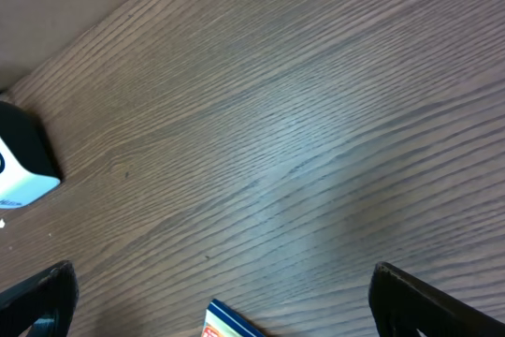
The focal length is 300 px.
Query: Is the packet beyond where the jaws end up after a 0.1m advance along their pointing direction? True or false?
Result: true
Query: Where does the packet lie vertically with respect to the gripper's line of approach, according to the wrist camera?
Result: down: 0.205m
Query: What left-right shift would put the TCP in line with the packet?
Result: left: 0.003m
